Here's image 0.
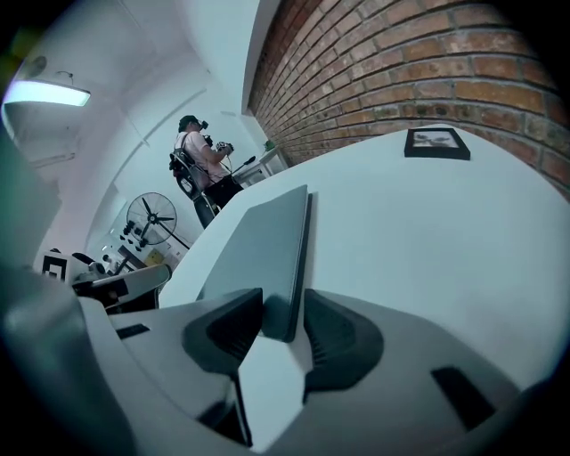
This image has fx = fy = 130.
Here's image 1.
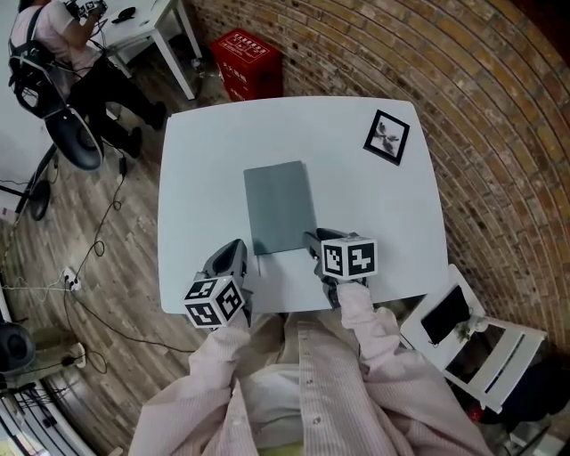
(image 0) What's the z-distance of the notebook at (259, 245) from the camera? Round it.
About 17 cm
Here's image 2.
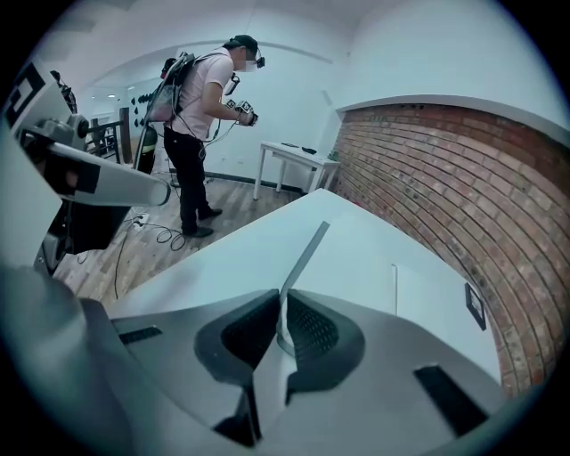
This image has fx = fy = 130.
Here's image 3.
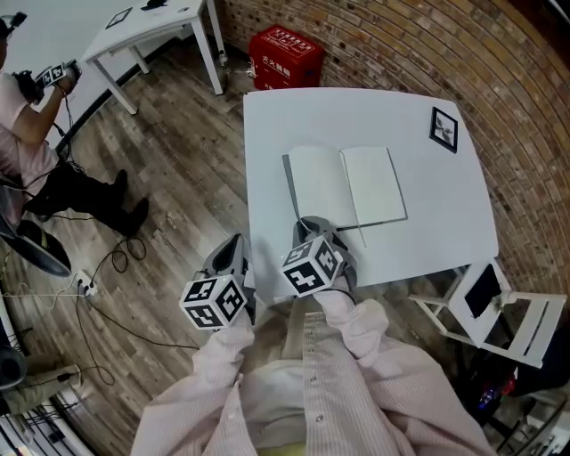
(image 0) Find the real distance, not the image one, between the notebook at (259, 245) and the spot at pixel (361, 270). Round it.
About 12 cm
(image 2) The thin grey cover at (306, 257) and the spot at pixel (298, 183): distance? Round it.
About 211 cm
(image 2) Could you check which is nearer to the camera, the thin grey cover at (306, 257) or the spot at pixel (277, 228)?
The thin grey cover at (306, 257)
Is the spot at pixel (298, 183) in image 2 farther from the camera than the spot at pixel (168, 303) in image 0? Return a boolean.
True
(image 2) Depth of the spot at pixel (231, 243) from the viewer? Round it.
About 18 cm
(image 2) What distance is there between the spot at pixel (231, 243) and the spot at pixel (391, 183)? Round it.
About 106 cm
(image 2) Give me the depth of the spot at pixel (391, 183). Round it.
About 77 cm
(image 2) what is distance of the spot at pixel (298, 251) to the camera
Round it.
About 20 cm
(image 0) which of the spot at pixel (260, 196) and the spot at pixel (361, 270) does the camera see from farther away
The spot at pixel (260, 196)
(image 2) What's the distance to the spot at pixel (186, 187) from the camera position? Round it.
About 86 cm
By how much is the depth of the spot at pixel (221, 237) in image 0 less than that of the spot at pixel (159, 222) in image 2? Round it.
77 cm
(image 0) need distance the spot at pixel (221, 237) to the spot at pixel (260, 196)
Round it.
About 15 cm
